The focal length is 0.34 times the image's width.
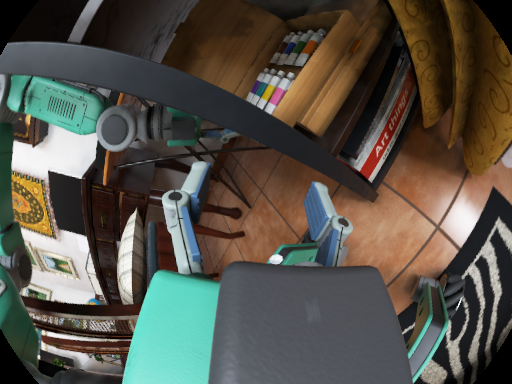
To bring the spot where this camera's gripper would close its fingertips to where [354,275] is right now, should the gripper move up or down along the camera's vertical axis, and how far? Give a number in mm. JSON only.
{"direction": "down", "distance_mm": 16}

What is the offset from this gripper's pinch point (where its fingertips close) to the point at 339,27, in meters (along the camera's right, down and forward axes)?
(0.105, -0.213, 0.008)

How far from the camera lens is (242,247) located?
0.85 metres

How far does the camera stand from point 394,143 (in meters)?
0.32

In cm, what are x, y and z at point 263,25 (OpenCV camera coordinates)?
(1.5, -34.2, 24.3)

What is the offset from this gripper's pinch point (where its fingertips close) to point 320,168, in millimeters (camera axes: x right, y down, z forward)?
(84, -31, 97)

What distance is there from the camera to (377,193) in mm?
389

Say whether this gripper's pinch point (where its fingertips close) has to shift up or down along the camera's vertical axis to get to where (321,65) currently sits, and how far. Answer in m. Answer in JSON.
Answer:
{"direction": "up", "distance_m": 0.161}

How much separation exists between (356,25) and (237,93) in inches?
10.32

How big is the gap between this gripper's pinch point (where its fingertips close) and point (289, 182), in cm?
57.6

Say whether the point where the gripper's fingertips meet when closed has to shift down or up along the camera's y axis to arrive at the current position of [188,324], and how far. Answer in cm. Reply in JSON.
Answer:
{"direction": "down", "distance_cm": 3.1}

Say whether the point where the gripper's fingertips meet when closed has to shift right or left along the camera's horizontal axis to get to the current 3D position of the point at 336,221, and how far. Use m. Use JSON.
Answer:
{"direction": "right", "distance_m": 0.044}

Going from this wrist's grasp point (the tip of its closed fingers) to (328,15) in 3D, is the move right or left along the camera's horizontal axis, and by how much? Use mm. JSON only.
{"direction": "right", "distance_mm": 107}

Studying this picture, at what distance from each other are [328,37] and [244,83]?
0.21m

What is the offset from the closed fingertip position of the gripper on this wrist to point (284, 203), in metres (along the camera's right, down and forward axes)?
(0.110, 0.047, 0.560)

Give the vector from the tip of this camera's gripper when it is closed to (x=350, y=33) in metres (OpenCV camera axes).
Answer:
(0.127, -0.217, 0.016)

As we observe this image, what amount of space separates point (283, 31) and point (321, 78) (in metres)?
0.20

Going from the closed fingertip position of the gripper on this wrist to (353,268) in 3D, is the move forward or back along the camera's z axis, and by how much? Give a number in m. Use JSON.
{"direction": "back", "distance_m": 0.101}

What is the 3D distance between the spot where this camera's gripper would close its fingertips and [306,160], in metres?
0.10

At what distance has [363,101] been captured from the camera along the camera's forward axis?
19.6 cm
